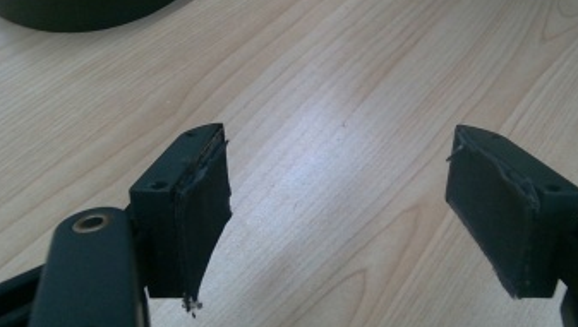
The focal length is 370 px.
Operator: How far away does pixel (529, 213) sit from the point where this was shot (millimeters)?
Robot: 74 mm.
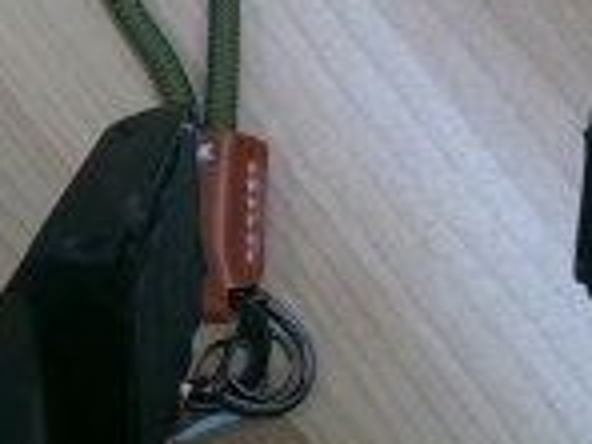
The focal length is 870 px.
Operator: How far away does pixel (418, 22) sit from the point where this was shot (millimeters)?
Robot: 198 mm.
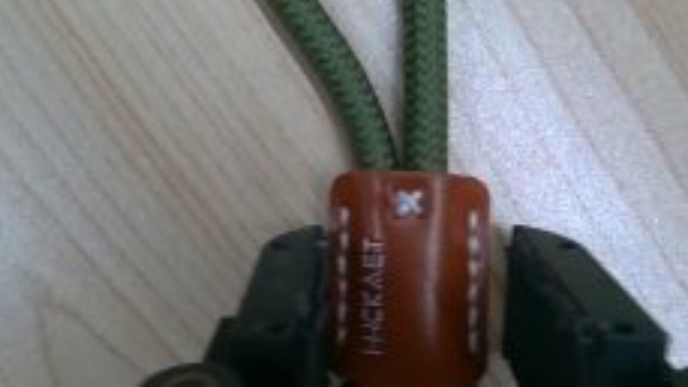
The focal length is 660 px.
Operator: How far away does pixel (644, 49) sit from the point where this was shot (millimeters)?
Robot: 110 mm.
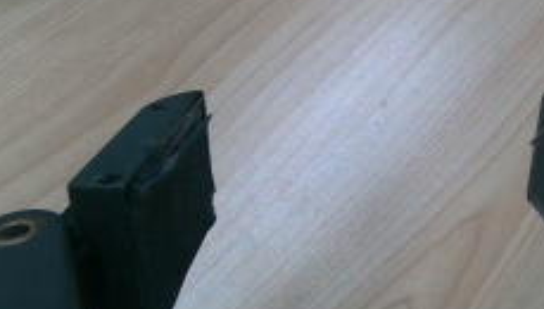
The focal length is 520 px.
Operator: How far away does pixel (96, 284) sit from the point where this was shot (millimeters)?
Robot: 79 mm.
